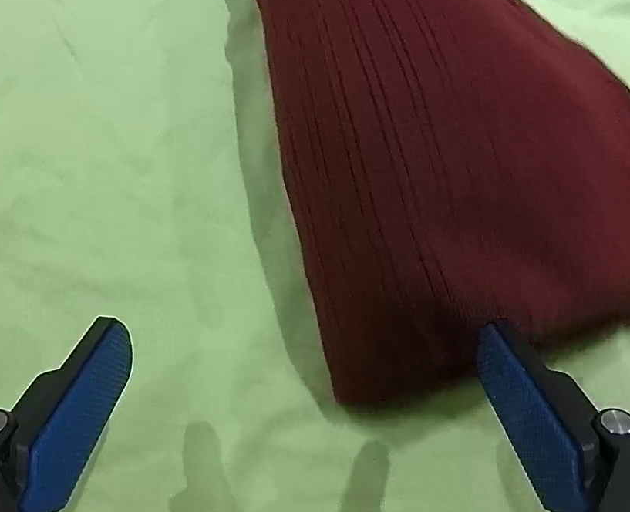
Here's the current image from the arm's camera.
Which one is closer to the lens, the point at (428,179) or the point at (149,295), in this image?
The point at (428,179).
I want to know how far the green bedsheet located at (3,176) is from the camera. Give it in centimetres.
16.9 cm.
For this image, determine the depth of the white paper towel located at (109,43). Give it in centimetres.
No white paper towel visible.
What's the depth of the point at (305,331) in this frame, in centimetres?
16.9 cm.
